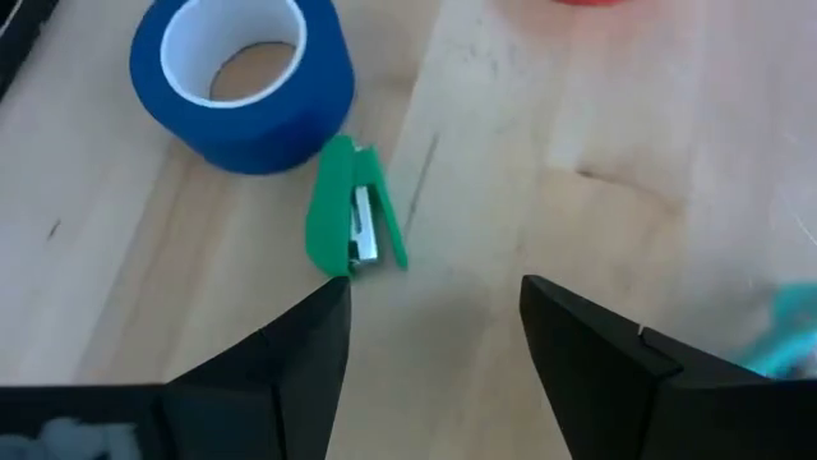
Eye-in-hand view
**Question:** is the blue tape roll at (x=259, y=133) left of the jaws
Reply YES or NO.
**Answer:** YES

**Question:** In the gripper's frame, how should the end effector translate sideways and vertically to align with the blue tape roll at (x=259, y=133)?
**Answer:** 4.9 cm left, 4.1 cm up

